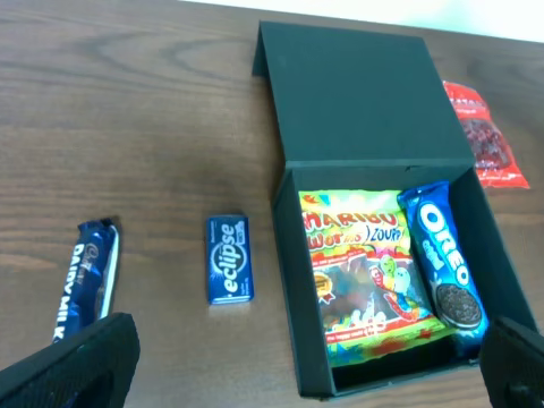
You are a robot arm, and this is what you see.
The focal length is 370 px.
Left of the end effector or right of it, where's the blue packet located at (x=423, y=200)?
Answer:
right
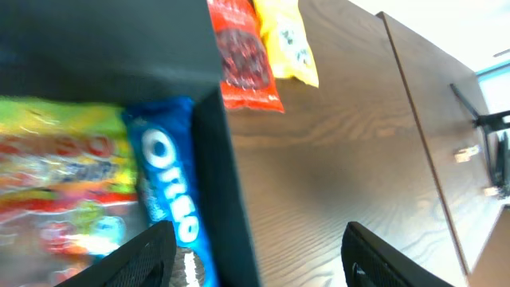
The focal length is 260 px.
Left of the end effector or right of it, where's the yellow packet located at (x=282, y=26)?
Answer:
right
